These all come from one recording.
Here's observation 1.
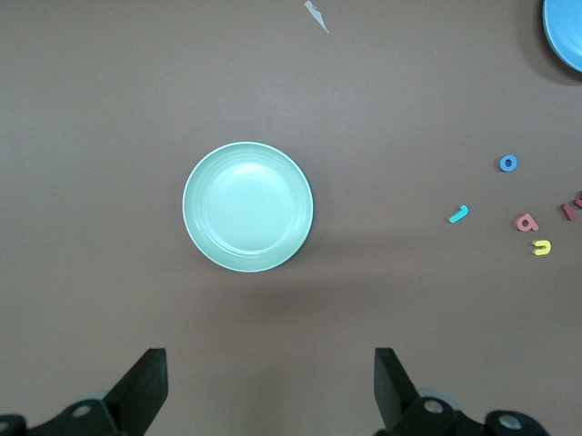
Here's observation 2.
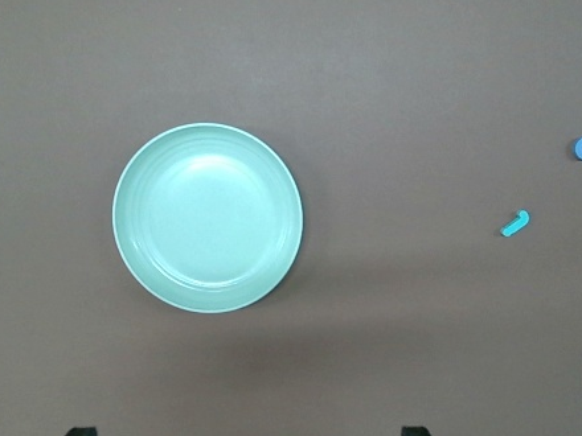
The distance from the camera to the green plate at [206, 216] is 21.5 inches.
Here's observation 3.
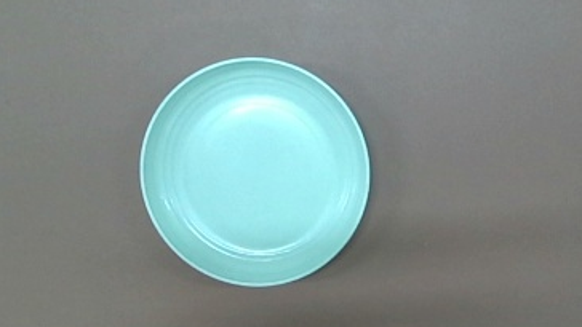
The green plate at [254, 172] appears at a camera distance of 21.6 inches.
